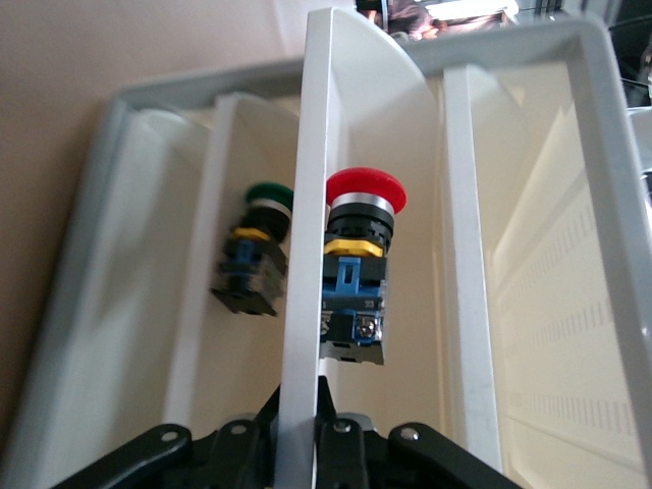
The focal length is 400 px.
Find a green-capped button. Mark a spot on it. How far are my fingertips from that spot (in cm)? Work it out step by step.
Where the fingertips would meet: pixel (304, 398), depth ~ 16.4 cm
Green-capped button: pixel (254, 251), depth ~ 21.9 cm
Forward = object depth - fingertip depth = 21.9 - 16.4 = 5.5 cm
Right of the fingertips ~ -3.1 cm
Down from the fingertips ~ -6.1 cm
Total distance = sqrt(forward**2 + right**2 + down**2) = sqrt(5.5**2 + (-3.1)**2 + (-6.1)**2) = 8.8 cm
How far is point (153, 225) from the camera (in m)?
0.25
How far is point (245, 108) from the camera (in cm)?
23.8
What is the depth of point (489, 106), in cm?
22.8
